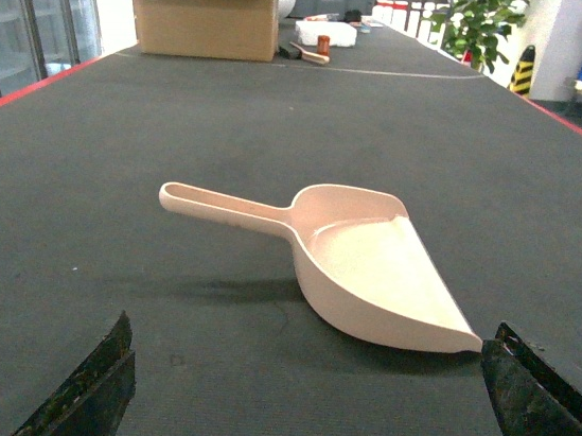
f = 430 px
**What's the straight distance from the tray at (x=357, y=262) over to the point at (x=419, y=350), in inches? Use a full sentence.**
The segment joining the tray at (x=357, y=262) and the point at (x=419, y=350) has a length of 5.0 inches.

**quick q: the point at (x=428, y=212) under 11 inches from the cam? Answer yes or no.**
no

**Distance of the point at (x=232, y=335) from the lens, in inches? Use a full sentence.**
The point at (x=232, y=335) sits 14.0 inches from the camera.

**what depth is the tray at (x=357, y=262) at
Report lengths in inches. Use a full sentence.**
The image puts the tray at (x=357, y=262) at a depth of 17.8 inches.

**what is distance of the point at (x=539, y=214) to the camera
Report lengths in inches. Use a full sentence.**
The point at (x=539, y=214) appears at a camera distance of 23.1 inches.

